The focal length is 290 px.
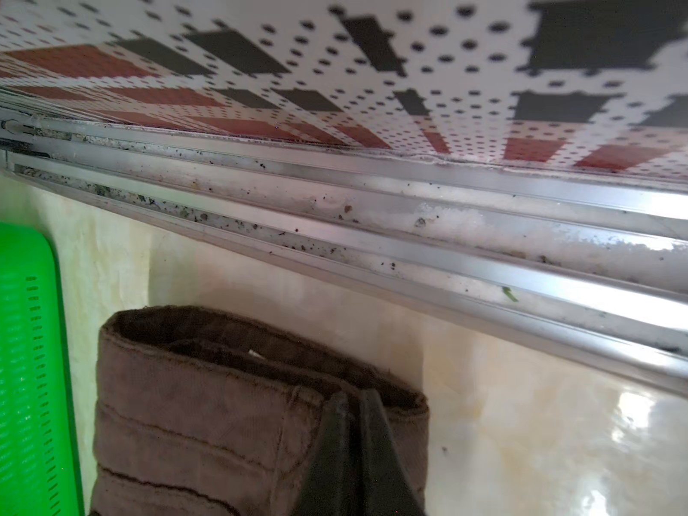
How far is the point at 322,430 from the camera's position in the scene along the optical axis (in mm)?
83

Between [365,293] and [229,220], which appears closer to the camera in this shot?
[365,293]

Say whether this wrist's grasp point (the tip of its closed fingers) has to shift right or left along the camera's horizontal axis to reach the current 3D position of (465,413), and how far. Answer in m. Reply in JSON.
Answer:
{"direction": "right", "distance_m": 0.047}

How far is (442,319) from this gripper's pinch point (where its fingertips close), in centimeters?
5.2

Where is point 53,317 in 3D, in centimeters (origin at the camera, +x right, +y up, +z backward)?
(-24.2, -4.6, -24.7)

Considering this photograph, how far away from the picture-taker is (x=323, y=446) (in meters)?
0.077

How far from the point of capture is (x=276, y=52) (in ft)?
0.247

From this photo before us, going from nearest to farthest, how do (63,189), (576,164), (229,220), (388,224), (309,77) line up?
(309,77), (576,164), (388,224), (229,220), (63,189)

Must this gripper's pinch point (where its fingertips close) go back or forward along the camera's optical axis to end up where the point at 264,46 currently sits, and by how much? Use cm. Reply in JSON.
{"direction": "back", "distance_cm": 2.2}

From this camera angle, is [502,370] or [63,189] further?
[63,189]

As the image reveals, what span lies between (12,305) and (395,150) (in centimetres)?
29.9

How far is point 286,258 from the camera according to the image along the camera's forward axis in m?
0.163

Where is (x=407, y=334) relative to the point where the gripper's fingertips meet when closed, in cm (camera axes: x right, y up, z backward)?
(2.5, 1.8, -3.1)

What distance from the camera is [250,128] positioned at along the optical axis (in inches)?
7.25

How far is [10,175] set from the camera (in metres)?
0.284

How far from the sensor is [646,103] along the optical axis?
0.067 m

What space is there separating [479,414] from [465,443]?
14mm

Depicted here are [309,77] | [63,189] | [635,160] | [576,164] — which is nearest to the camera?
[309,77]

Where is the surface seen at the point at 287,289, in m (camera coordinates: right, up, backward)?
(-0.029, -0.015, -0.152)

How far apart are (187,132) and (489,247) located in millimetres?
238

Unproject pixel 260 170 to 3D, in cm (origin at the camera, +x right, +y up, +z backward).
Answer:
(-6.1, 6.1, -21.5)

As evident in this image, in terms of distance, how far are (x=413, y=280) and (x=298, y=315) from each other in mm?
61

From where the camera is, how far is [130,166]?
26.5 cm

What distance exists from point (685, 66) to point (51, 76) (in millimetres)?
228

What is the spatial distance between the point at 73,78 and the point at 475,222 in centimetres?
20.9

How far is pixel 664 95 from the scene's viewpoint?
0.063 meters

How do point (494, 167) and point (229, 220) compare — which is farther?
point (229, 220)
